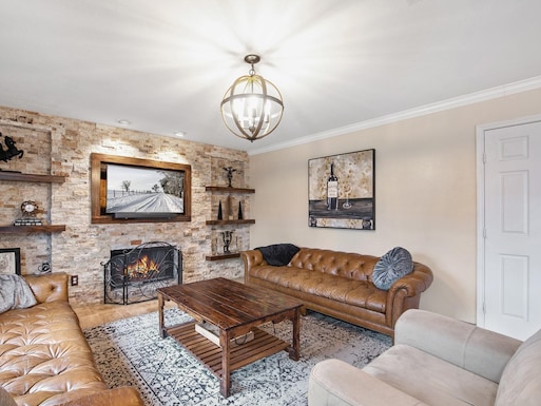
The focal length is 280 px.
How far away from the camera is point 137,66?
2.49 m

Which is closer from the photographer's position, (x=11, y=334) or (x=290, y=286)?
(x=11, y=334)

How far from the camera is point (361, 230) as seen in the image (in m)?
4.10

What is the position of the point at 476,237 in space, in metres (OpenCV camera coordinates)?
(2.24, 0.38, 3.10)

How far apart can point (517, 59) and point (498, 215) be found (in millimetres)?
1487

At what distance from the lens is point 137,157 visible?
4487 millimetres

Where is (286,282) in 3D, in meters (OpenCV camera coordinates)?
(0.21, 1.06, 3.81)

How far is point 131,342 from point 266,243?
3.14 metres

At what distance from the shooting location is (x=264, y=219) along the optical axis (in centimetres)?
574

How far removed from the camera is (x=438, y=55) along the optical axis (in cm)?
229

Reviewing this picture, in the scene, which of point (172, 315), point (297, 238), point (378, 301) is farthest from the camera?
point (297, 238)

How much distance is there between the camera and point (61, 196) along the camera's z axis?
381 centimetres

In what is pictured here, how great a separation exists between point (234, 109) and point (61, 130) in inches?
120

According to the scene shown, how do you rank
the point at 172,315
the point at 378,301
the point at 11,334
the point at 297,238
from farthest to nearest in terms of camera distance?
the point at 297,238
the point at 172,315
the point at 378,301
the point at 11,334

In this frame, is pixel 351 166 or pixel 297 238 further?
pixel 297 238

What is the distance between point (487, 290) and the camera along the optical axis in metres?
3.00

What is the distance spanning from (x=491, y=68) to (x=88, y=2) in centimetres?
316

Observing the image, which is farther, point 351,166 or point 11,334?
point 351,166

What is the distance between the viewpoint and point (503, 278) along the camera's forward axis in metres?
2.92

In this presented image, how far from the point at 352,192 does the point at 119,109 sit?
10.8 ft

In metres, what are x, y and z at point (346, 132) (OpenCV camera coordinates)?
(1.16, -1.07, 4.32)

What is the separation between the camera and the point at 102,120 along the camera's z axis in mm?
3990

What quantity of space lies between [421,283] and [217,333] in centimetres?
202
